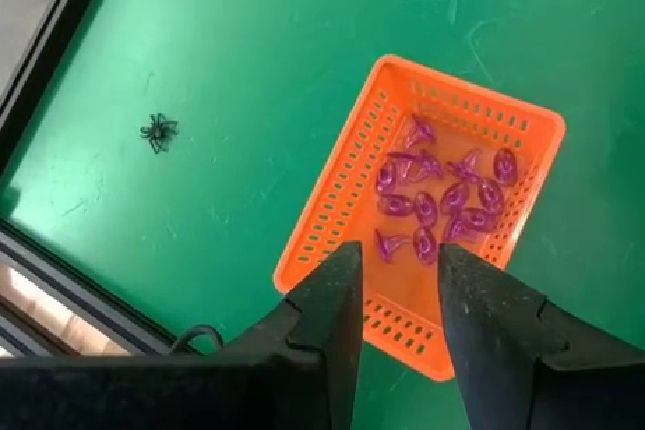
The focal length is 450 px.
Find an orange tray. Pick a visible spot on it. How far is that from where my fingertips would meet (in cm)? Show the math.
Where the fingertips would meet: at (401, 261), depth: about 11.0 cm
Orange tray: at (330, 208), depth: about 27.7 cm
Forward = object depth - fingertip depth = 27.7 - 11.0 = 16.7 cm
Right of the fingertips: about -2.8 cm
Down from the fingertips: about -0.3 cm
Distance = sqrt(forward^2 + right^2 + down^2) = sqrt(16.7^2 + (-2.8)^2 + (-0.3)^2) = 16.9 cm
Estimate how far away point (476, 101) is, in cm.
25.5
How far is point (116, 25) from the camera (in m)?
0.402
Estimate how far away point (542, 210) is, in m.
0.284
